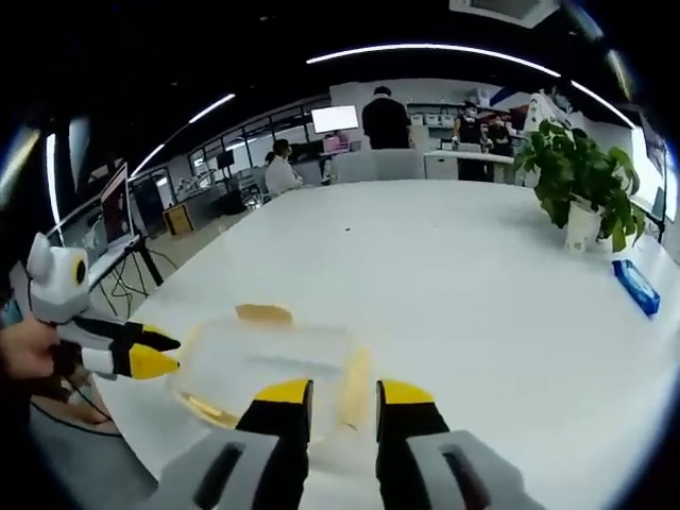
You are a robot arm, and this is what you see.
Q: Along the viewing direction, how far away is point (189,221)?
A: 337.7 cm or so.
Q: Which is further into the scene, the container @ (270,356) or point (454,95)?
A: Point (454,95), it's more distant.
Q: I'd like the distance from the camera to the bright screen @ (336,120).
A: Close to 218.0 cm.
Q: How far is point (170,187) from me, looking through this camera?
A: About 395.4 cm.
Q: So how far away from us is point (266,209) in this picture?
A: Looks like 90.4 cm.
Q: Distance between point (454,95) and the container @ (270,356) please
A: The distance is about 454.9 cm.
